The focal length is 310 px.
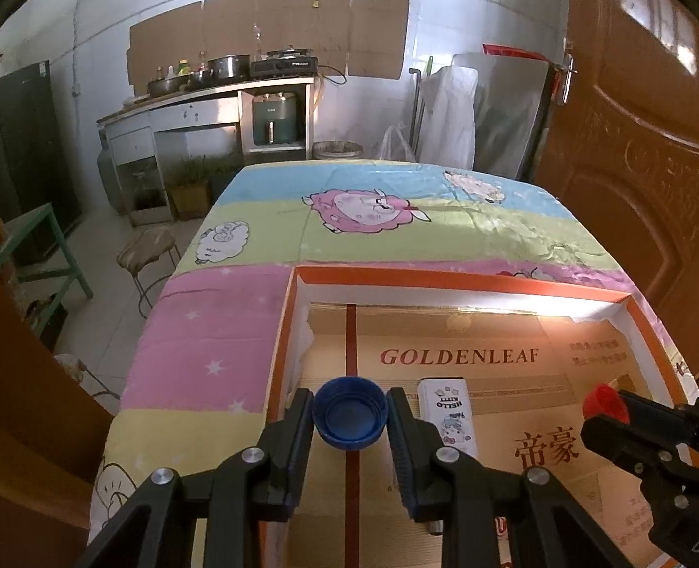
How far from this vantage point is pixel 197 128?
1.383m

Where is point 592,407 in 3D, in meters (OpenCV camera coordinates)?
(0.119, 0.056, 0.104)

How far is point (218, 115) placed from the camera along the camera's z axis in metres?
1.232

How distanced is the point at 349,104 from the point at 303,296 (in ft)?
6.008

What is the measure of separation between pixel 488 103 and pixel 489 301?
1.592m

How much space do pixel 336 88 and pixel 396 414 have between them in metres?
1.920

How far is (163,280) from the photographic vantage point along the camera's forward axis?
1.178 meters

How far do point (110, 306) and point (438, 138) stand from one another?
5.349 feet

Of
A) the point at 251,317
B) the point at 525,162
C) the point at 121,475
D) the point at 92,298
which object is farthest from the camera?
the point at 92,298

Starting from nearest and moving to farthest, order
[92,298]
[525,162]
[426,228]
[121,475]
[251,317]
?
[121,475] < [251,317] < [426,228] < [525,162] < [92,298]

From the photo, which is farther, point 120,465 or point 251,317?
point 251,317

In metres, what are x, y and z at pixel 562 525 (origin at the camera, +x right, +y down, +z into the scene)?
(0.052, 0.056, 0.042)

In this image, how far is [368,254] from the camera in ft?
0.848

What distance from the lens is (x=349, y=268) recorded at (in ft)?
0.620

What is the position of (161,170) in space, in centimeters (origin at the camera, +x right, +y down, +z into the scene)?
(-103.6, -66.4, 138.0)

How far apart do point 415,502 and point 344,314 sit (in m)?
0.145

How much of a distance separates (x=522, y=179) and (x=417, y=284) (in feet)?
3.679

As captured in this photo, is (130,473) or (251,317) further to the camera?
(251,317)

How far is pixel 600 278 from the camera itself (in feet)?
0.877

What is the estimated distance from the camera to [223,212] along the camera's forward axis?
0.318m

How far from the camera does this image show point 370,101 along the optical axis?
1645 mm

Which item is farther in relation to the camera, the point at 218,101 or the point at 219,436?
the point at 218,101

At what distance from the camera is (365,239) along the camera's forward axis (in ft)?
0.910
